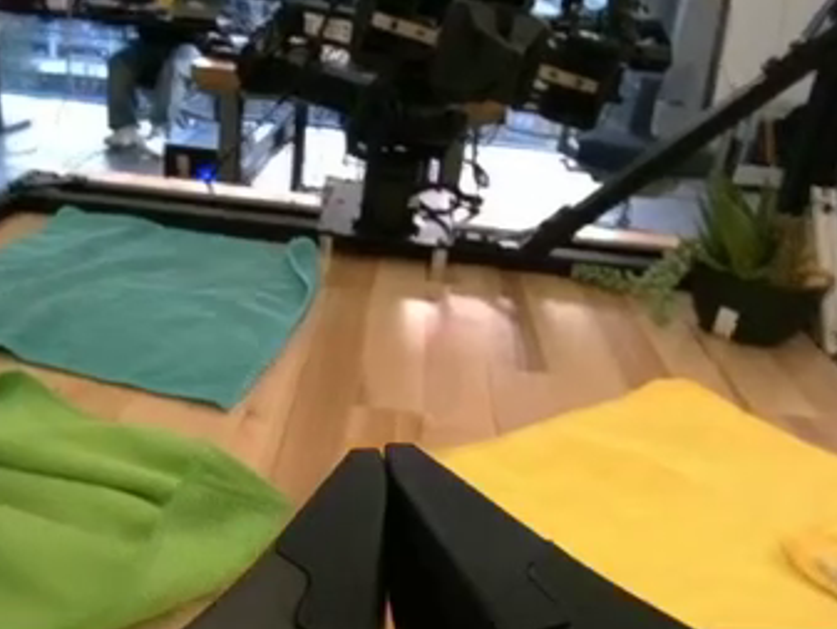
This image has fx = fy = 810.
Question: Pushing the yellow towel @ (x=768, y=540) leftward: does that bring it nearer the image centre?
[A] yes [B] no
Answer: A

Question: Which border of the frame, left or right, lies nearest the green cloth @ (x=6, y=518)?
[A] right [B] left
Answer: B

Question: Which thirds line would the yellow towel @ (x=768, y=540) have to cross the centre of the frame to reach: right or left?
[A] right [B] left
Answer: B

